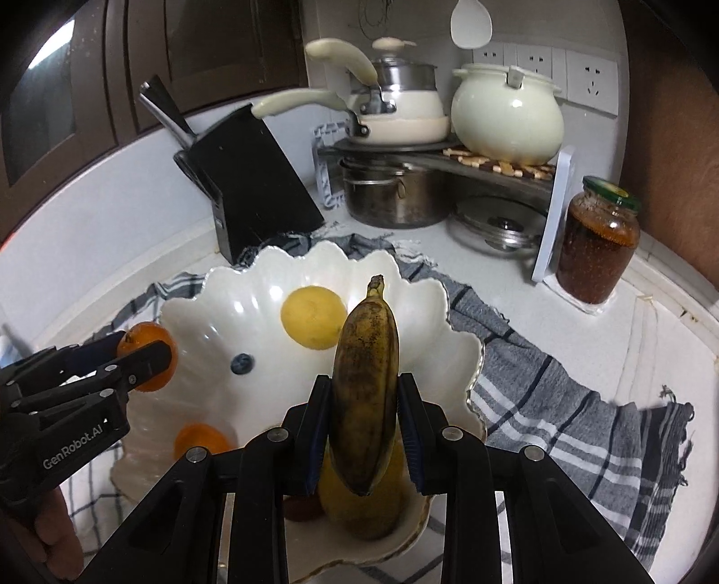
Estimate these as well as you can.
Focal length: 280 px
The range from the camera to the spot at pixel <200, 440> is 153 millimeters.
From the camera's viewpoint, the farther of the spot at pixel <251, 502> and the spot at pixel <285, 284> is the spot at pixel <285, 284>.
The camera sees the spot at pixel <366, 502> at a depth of 114 millimeters.
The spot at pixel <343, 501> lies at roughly 116 millimeters from the camera.
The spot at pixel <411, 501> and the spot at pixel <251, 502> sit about 97 millimeters from each other.
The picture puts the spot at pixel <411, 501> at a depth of 113 millimeters.
